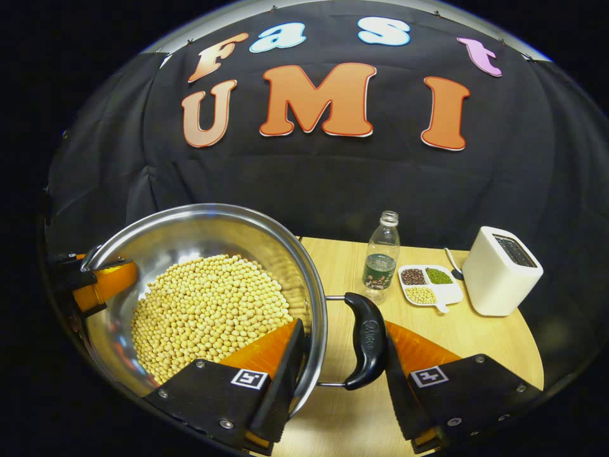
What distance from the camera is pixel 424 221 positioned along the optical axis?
620 millimetres

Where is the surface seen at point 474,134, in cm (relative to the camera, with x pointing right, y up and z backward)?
(52.4, 35.8, -41.2)

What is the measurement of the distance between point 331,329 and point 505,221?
2.637 ft

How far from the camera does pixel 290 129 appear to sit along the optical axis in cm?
56.0

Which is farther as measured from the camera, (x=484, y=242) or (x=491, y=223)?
(x=491, y=223)

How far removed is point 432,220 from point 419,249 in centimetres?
14.0

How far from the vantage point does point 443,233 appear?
0.620m

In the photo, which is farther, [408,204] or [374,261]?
[408,204]

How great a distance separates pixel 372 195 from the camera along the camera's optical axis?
2.058 feet

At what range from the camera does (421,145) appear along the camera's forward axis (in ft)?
1.644

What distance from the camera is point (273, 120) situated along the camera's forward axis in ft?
1.795

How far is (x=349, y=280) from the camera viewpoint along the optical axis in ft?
1.512

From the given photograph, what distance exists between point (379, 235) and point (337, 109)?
452 mm

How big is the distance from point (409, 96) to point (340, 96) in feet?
0.679

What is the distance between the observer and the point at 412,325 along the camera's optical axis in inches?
12.27

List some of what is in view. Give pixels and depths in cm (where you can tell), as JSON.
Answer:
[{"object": "bottle", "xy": [382, 254], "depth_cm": 32.2}, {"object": "white toaster", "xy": [504, 269], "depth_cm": 23.5}, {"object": "pot", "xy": [195, 229]}]

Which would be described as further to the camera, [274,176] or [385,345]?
[274,176]

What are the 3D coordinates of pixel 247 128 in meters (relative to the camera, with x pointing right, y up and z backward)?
(-0.199, 0.365, -0.571)
